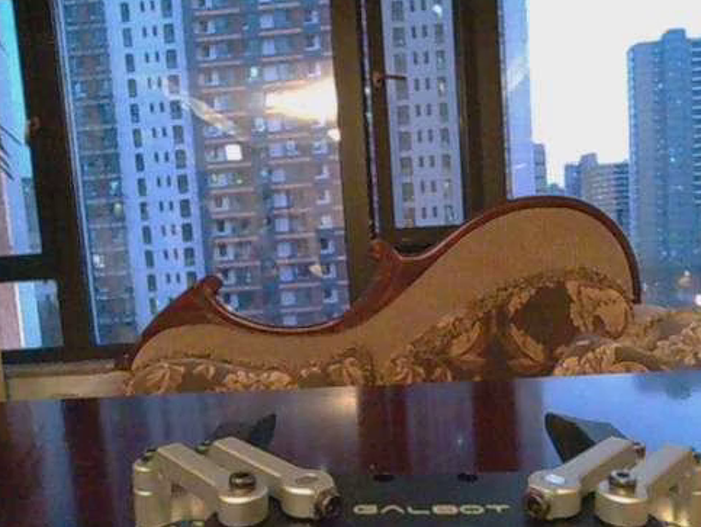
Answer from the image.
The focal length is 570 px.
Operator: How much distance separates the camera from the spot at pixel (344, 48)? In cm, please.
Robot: ~233.0 centimeters
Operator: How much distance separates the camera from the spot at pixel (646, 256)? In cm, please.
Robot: ~224.1 centimeters
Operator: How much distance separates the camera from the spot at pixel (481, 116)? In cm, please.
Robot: ~226.4 centimeters
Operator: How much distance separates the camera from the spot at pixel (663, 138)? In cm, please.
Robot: ~222.3 centimeters
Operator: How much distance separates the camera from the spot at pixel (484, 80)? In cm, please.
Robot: ~226.0 centimeters
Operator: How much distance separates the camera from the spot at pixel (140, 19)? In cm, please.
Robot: ~239.2 centimeters
